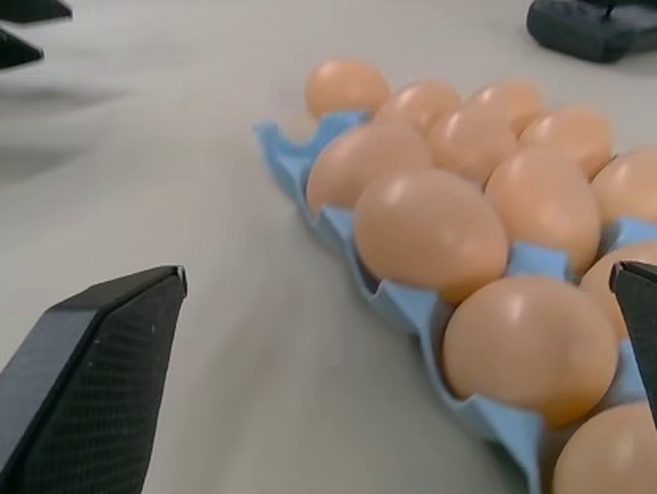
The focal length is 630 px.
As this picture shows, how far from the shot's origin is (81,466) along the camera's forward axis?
6.7cm

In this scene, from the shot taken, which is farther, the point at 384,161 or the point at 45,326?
the point at 384,161

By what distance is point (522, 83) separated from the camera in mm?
309

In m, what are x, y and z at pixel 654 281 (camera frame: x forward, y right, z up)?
(0.088, 0.048, -0.005)

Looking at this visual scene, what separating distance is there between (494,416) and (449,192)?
72 millimetres

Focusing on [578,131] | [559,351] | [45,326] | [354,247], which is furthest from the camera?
[578,131]

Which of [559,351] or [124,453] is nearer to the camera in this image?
[124,453]

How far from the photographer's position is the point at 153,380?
0.295 ft

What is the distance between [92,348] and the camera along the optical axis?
71 mm

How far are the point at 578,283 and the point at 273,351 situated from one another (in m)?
0.106

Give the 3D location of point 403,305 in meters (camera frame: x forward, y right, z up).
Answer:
(0.188, 0.023, -0.017)

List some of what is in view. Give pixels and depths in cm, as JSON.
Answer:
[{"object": "carton", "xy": [340, 234], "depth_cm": 21.8}]

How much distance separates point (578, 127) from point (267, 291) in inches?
6.15

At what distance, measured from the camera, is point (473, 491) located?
0.168 meters

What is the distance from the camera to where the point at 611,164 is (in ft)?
0.829

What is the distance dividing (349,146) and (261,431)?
109mm

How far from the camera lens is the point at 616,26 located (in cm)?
51.3

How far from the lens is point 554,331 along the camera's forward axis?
160mm
